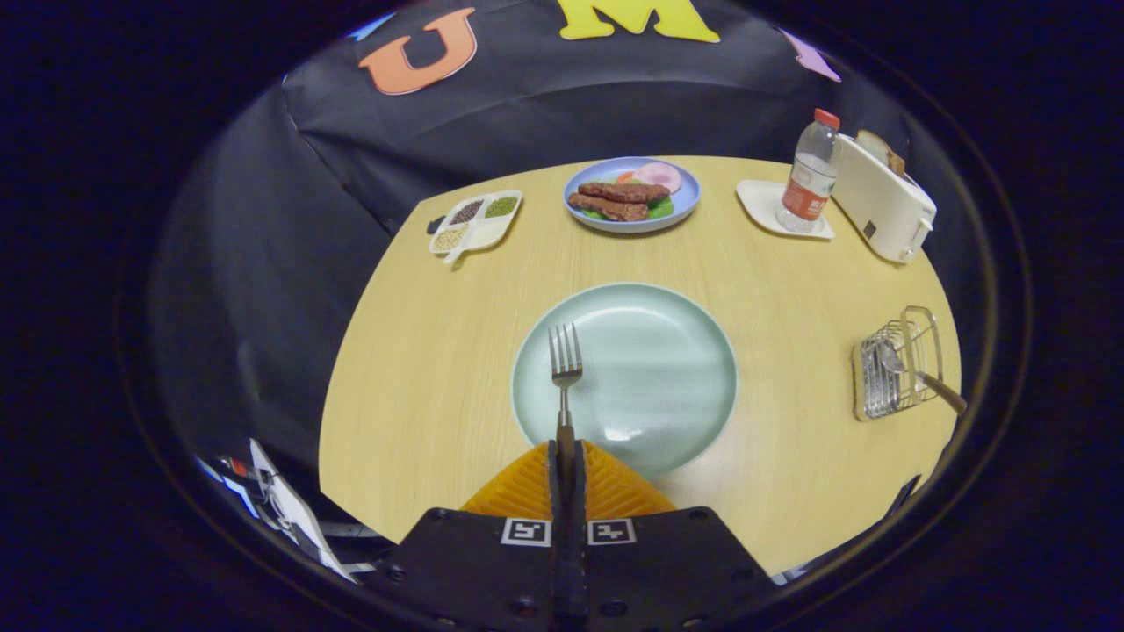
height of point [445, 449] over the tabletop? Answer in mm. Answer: Roughly 0 mm
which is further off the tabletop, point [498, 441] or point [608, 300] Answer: Point [608, 300]
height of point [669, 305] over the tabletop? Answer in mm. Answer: Roughly 19 mm
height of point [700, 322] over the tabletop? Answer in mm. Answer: Roughly 18 mm
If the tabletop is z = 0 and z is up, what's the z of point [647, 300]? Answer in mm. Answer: Roughly 19 mm
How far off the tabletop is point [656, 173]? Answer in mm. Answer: Roughly 21 mm
